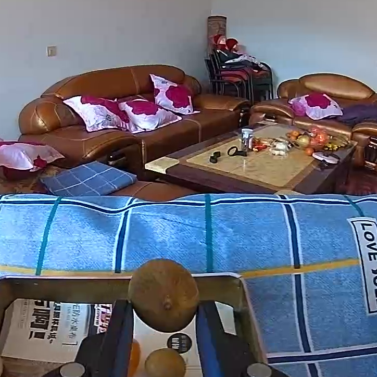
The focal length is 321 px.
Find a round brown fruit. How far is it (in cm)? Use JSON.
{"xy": [165, 294], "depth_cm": 11.4}
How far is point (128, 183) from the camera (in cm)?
141.3
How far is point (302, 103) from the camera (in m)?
2.852
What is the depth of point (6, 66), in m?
2.066
